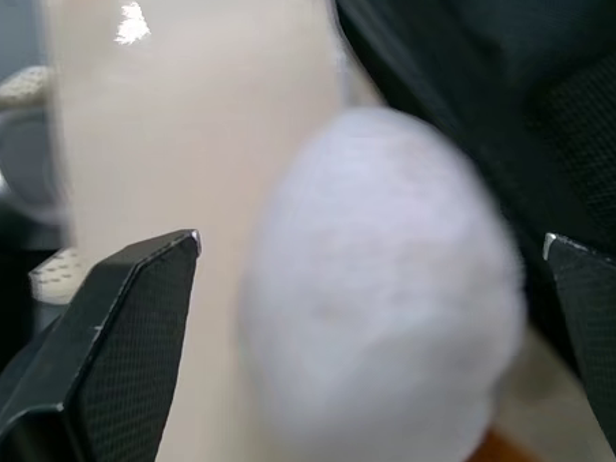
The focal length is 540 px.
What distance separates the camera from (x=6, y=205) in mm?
339

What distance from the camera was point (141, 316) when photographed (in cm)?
7.5

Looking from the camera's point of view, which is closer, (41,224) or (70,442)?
(70,442)

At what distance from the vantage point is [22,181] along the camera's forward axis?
352 mm

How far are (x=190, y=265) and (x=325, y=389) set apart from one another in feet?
0.103

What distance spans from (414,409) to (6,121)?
1.221 ft

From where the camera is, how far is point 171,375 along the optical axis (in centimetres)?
8.7

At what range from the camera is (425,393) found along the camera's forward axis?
8.8cm

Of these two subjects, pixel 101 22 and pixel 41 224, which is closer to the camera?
pixel 101 22

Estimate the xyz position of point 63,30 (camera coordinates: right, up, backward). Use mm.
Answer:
(-88, 72, -192)

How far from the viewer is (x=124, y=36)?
187mm

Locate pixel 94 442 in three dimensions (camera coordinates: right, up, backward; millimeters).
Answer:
(-24, -24, -63)

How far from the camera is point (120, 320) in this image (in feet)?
0.226

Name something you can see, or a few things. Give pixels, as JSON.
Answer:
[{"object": "toy", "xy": [380, 299]}]

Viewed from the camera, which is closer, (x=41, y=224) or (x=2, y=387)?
(x=2, y=387)

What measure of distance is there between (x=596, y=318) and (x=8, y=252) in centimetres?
34.0

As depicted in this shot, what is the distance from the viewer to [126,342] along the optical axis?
0.070 meters

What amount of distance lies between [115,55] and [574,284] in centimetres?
16.3
